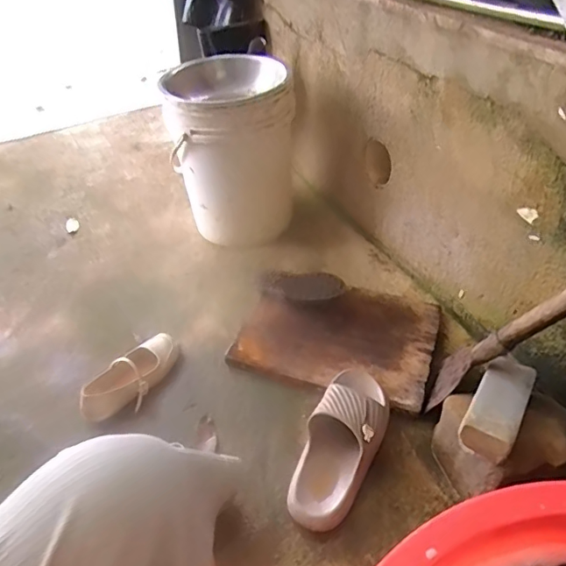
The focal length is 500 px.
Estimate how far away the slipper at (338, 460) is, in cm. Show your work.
Edges: (371, 376), (301, 525)
True size across the view ≈ 25.9 cm
Size in the image = √((371 - 301)² + (525 - 376)²) = 165 px
Distance from the camera = focal length · true size / size in the image = 500 · 25.9 / 165 = 78.5 cm
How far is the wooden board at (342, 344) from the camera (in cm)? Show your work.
Edges: (241, 326), (428, 377)
True size across the view ≈ 38.3 cm
Size in the image = √((428 - 241)² + (377 - 326)²) = 194 px
Distance from the camera = focal length · true size / size in the image = 500 · 38.3 / 194 = 98.7 cm
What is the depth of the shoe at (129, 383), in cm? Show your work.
Edges: (85, 419), (176, 342)
True size across the view ≈ 21.6 cm
Size in the image = √((176 - 85)² + (419 - 342)²) = 119 px
Distance from the camera = focal length · true size / size in the image = 500 · 21.6 / 119 = 90.8 cm
